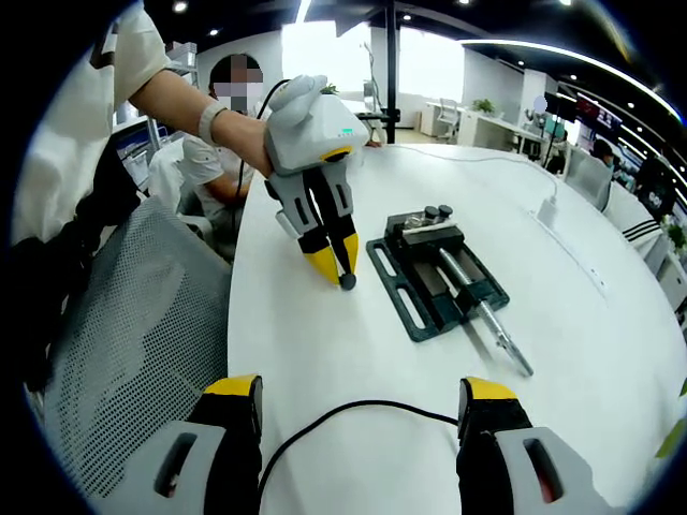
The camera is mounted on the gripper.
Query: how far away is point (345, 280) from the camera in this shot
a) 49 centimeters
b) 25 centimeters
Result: b
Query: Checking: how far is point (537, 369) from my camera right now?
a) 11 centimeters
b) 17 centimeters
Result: b
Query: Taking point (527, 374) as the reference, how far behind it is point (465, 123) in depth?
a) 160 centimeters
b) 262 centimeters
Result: b
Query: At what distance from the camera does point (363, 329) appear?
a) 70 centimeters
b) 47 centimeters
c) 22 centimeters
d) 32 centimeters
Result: c
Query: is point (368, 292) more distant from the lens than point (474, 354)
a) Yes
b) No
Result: a
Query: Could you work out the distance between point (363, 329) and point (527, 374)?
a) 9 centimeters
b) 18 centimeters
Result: b
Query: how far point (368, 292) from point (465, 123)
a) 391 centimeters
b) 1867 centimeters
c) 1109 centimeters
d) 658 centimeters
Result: a
